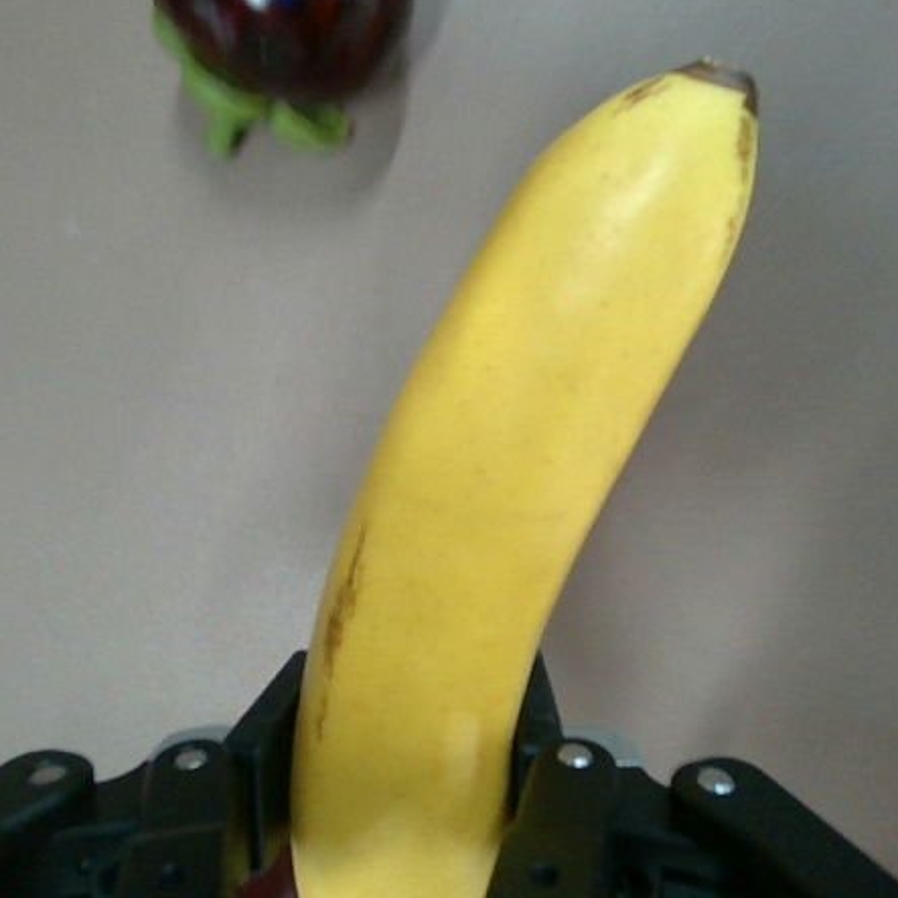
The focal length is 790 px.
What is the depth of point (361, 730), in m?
0.121
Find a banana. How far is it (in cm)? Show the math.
Pixel: (542, 371)
Endpoints: (384, 431), (597, 514)
Apparent size = √((597 − 384)² + (514 − 431)²) = 229 px
Physical size ≈ 3.6 cm
Distance from the camera = focal length × physical size / apparent size = 790 × 3.6 / 229 = 12.4 cm
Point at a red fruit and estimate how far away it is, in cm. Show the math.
Pixel: (294, 11)
Endpoints: (165, 13), (410, 13)
Apparent size = 410 − 165 = 245 px
Physical size ≈ 5.6 cm
Distance from the camera = focal length × physical size / apparent size = 790 × 5.6 / 245 = 18.1 cm
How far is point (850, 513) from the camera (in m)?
0.223
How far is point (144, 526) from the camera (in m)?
0.236
